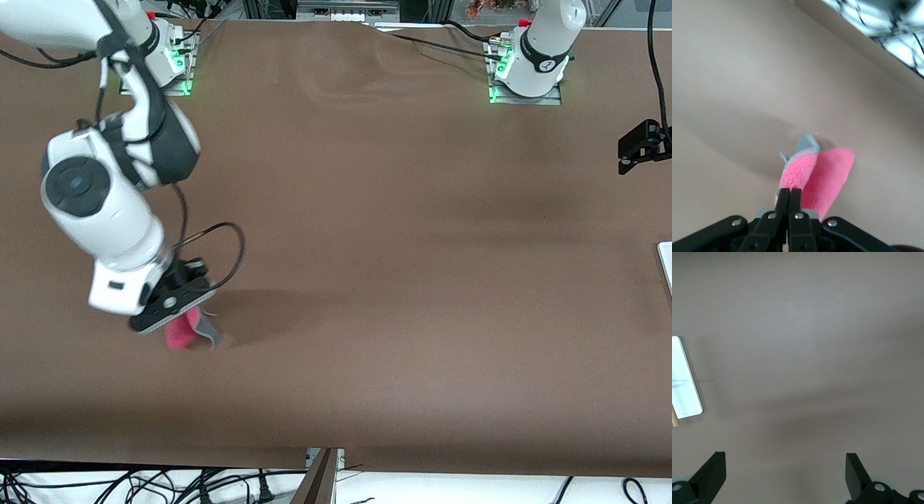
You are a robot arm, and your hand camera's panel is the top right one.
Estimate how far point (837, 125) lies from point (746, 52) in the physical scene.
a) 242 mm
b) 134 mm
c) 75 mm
a
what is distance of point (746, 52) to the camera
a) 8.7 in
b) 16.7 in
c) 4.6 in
b
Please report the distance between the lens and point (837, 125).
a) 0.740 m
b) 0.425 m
b
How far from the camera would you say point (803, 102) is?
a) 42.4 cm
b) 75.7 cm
a
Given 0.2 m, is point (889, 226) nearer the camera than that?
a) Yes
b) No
b
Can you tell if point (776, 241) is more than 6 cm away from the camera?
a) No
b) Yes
b
